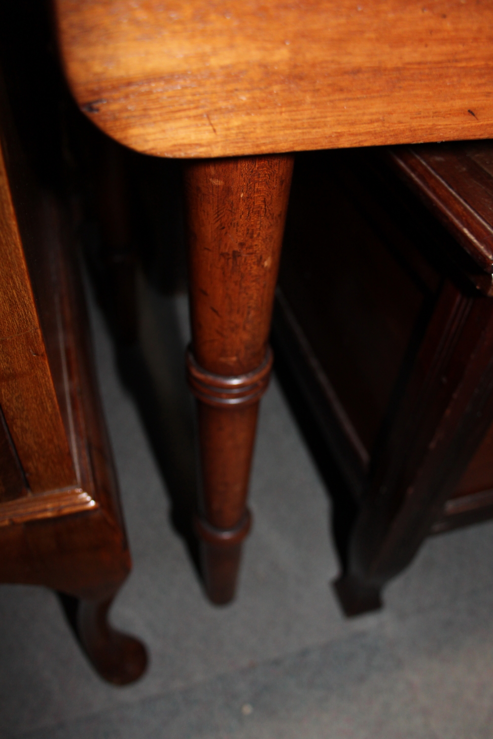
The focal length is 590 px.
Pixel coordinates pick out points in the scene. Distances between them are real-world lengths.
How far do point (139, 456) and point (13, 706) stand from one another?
43cm

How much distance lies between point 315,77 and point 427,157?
0.68 ft

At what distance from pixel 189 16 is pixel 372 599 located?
833 millimetres

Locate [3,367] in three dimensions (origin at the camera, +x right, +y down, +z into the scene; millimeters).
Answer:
(-159, -1, 385)

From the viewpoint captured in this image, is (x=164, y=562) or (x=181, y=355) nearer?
(x=164, y=562)

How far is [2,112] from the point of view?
1.14ft

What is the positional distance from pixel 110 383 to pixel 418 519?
0.72 meters

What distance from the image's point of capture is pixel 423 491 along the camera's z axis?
2.12 feet

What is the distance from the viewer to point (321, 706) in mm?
827

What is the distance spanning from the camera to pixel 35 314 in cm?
37

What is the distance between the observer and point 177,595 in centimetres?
92

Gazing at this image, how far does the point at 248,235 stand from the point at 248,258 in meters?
0.02

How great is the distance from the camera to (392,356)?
2.11 feet

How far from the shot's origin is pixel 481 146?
491mm

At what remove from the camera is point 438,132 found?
346 mm

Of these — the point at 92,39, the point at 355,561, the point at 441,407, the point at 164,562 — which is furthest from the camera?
the point at 164,562

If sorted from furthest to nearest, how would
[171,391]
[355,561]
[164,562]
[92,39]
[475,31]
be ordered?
1. [171,391]
2. [164,562]
3. [355,561]
4. [475,31]
5. [92,39]

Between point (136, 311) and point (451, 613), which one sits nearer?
point (451, 613)

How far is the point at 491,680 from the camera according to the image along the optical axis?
86cm

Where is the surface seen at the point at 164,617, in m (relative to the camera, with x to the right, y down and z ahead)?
(-0.13, 0.38, 0.90)

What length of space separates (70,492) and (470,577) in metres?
0.74

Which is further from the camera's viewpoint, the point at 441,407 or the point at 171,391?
the point at 171,391

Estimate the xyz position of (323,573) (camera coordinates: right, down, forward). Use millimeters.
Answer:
(125, 333, 958)
